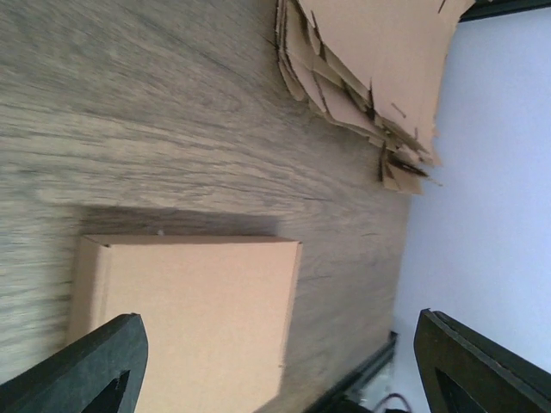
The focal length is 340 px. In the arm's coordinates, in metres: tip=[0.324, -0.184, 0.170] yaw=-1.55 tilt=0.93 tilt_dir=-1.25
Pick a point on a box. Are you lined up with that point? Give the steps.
Box: pixel (213, 297)
Where the gripper would land, going straight down: (58, 238)
Gap right in the picture ≈ 0.087 m
Gap up in the picture ≈ -0.061 m
Picture right, in the arm's axes = (cos(yaw), sin(yaw)) = (cos(-1.55), sin(-1.55)) = (0.021, -1.000)
Picture up, in the arm's axes = (-sin(yaw), cos(yaw)) = (1.000, 0.021)
Move = gap right × picture right + gap up × picture up = 0.087 × (0.021, -1.000) + (-0.061) × (1.000, 0.021) = (-0.059, -0.088) m
Goal = tip + move = (0.324, -0.184) + (-0.059, -0.088) = (0.265, -0.272) m
Length of the move = √((-0.059)² + (-0.088)²) = 0.106 m
Lined up (within 0.02 m)? 0.106 ≥ 0.02, so no
